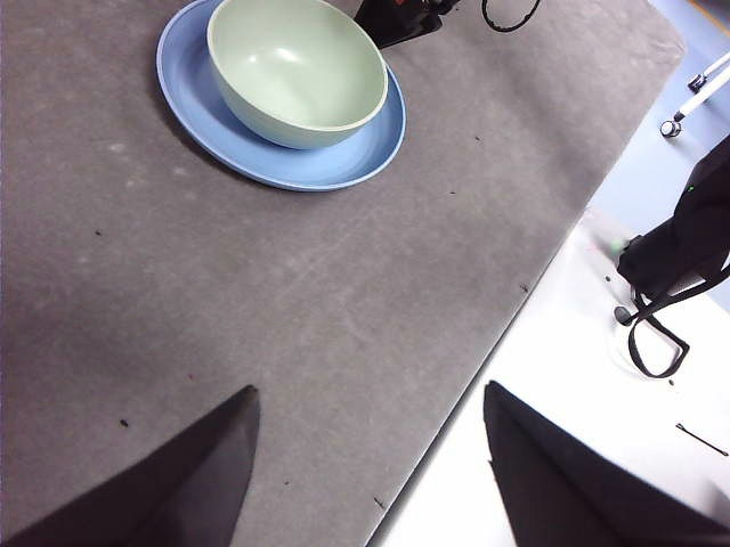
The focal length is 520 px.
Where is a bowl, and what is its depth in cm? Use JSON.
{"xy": [300, 73], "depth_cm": 46.0}
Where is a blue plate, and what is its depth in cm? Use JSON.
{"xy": [338, 165], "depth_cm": 43.1}
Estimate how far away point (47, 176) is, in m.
0.336
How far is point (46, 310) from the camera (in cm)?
30.2
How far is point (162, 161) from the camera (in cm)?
37.3
